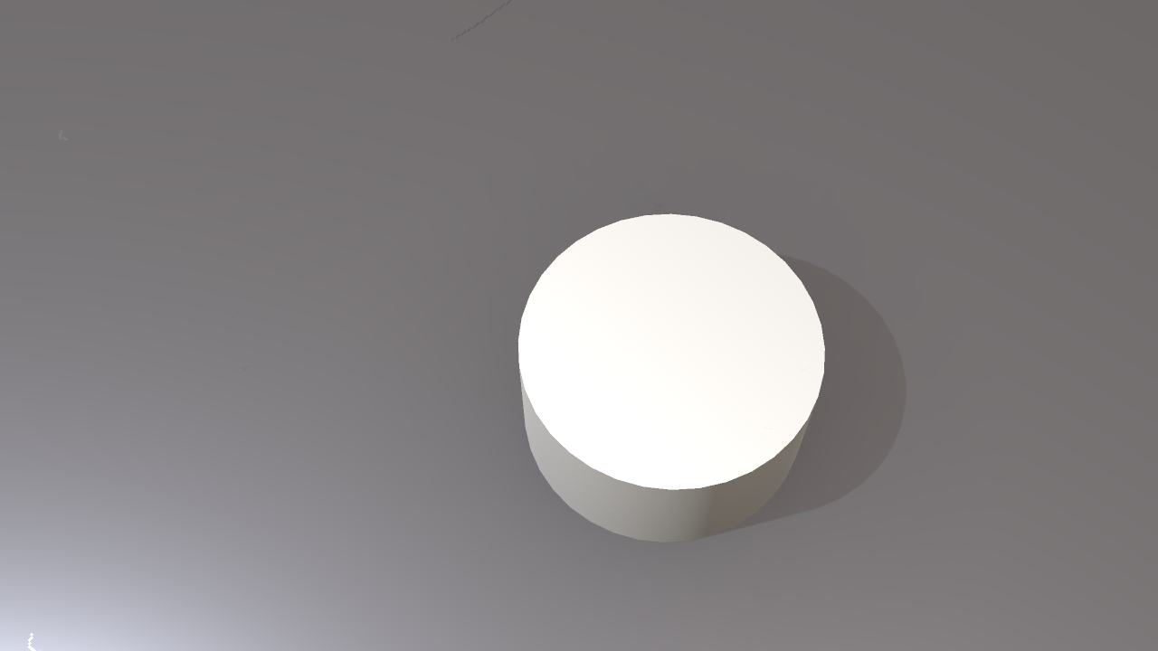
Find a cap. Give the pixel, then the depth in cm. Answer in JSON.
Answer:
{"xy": [669, 375], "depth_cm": 23.5}

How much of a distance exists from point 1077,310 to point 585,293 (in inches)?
3.97

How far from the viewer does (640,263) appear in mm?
244

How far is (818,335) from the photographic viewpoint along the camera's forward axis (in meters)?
0.24

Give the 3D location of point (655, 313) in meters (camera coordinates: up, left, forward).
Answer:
(0.002, -0.013, 0.240)

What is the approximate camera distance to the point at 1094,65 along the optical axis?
0.30m

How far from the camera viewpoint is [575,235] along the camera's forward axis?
0.916 feet

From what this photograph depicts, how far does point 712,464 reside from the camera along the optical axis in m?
0.23

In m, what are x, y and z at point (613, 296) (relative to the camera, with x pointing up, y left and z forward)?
(0.005, -0.006, 0.242)

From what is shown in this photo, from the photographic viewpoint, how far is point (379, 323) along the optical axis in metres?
0.27

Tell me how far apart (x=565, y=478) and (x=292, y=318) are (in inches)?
2.65

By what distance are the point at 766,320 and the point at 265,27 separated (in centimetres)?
13.6

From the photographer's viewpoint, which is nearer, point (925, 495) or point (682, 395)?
point (682, 395)

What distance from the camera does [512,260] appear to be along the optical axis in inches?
10.89

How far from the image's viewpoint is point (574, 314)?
0.787 ft

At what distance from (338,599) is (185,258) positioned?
7.9 cm

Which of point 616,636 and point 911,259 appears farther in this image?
point 911,259

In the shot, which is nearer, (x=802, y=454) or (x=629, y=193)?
(x=802, y=454)
